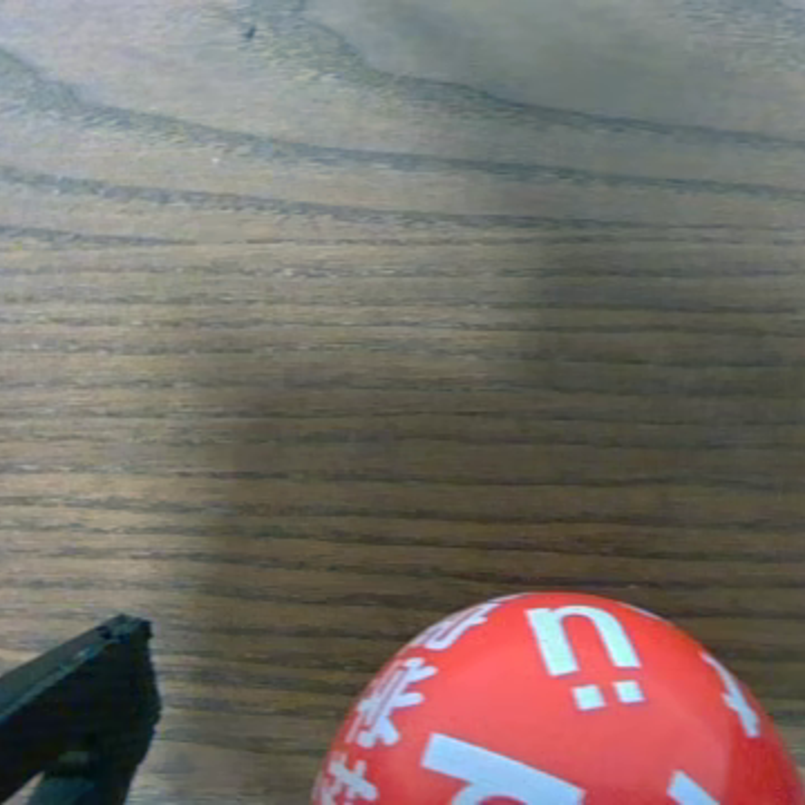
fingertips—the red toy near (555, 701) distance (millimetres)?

19 millimetres

